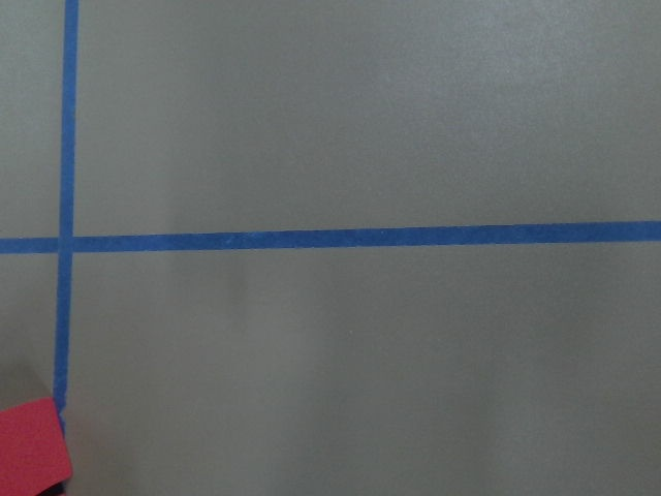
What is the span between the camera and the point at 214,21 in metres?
0.294

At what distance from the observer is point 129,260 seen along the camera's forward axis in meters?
0.295

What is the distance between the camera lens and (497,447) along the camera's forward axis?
0.248 meters

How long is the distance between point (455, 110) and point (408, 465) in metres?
0.194

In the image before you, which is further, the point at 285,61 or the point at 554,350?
the point at 285,61

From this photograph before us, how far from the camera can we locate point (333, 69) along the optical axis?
27.7cm

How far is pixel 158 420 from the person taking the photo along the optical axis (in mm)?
285

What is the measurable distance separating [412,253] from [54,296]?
0.740 feet

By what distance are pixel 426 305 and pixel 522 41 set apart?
5.96 inches

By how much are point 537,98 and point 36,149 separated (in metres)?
0.309

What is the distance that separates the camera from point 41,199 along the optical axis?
1.016 ft

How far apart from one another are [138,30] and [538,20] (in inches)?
9.42

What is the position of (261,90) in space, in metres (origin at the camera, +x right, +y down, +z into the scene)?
(-0.040, -0.094, 0.285)

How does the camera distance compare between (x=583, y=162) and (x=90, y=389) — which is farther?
(x=90, y=389)

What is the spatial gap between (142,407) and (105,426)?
2.7cm

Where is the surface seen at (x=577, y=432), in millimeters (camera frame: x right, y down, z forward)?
(126, 94, 242)

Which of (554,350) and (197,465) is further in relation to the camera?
(197,465)

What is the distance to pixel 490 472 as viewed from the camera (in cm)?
24.8

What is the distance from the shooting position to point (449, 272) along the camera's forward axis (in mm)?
258

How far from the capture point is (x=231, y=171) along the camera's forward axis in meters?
0.285

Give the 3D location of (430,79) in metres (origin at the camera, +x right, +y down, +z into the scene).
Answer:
(0.056, -0.094, 0.266)
